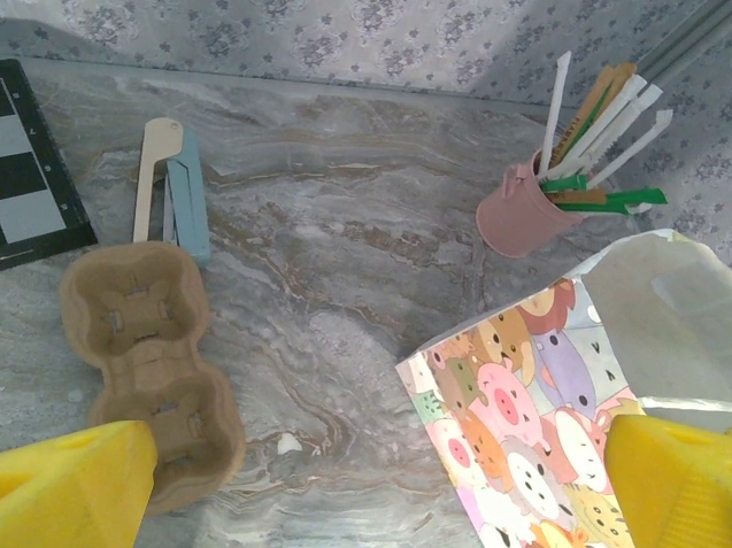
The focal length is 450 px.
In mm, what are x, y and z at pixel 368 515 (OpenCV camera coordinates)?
(2, 219, 407)

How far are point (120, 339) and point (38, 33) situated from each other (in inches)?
13.10

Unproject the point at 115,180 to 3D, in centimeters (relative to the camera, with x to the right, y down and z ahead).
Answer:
(-24.8, -9.2, 44.5)

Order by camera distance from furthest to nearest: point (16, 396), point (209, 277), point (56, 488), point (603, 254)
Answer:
point (209, 277), point (16, 396), point (603, 254), point (56, 488)

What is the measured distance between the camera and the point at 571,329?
0.248 meters

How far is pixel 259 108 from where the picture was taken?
539 millimetres

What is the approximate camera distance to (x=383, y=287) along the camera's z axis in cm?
50.2

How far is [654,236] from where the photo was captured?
27.7 cm

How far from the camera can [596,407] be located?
244 mm

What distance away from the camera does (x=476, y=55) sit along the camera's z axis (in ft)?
2.055

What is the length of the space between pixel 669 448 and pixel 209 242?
43.8 centimetres

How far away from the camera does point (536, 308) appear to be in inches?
10.64

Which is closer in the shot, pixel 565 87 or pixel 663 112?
pixel 663 112

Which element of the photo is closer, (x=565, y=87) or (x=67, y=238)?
(x=67, y=238)

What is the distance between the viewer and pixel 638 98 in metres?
0.469

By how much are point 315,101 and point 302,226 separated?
184mm

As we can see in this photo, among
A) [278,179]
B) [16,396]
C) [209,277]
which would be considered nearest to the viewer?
[16,396]

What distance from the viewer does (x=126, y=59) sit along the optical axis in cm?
50.7

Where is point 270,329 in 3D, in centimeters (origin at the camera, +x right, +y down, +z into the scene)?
(-9.3, 5.4, 44.2)

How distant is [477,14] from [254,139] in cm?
32.2

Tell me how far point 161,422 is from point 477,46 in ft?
1.938

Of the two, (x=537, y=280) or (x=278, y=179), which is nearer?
(x=278, y=179)

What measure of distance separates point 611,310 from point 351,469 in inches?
10.56
